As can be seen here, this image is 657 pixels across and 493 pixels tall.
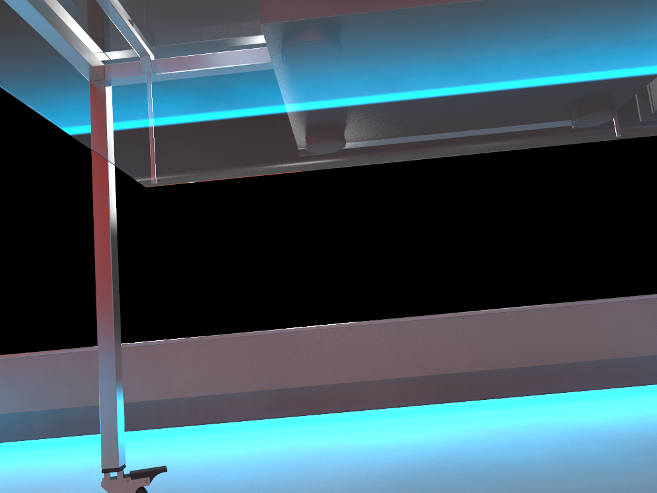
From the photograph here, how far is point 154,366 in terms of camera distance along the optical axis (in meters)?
1.50

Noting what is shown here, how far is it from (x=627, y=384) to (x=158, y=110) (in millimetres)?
1569

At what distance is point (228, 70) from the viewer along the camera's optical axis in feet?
1.68

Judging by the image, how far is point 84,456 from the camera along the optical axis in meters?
1.33

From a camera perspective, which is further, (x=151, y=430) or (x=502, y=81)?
(x=151, y=430)

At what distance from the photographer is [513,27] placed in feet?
1.59

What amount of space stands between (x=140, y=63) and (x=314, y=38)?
15 cm

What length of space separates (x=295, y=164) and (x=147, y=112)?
270mm

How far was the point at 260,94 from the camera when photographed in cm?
57

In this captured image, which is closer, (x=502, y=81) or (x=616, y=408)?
(x=502, y=81)

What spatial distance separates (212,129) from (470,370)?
106 cm

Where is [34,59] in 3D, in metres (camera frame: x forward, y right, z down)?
(0.46, -0.24, -0.15)

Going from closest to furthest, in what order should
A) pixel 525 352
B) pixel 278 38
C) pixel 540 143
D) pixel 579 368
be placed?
pixel 278 38 < pixel 540 143 < pixel 525 352 < pixel 579 368

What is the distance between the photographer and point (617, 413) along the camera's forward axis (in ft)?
4.09

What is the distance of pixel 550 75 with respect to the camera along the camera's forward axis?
59 centimetres

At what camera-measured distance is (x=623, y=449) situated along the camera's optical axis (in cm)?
93

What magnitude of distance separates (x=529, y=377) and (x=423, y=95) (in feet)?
4.15

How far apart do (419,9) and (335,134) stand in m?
0.28

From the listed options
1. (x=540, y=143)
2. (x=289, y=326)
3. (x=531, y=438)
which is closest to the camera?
(x=540, y=143)

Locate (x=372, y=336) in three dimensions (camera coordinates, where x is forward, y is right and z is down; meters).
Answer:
(1.49, 0.12, 0.24)

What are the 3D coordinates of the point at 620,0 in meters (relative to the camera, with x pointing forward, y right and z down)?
(0.46, 0.23, -0.20)

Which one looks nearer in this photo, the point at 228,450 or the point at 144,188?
the point at 228,450

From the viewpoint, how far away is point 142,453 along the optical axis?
130 cm
